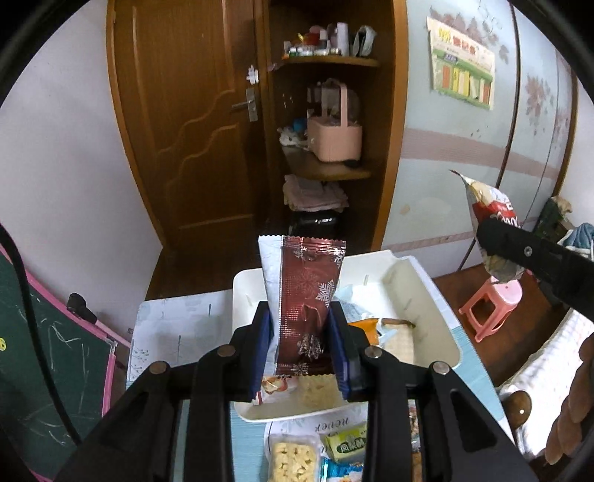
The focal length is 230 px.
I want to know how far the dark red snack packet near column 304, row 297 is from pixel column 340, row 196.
~103.3 cm.

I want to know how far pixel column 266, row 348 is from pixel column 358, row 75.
~90.6 cm.

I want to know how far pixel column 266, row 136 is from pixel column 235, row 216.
~56.1 cm.

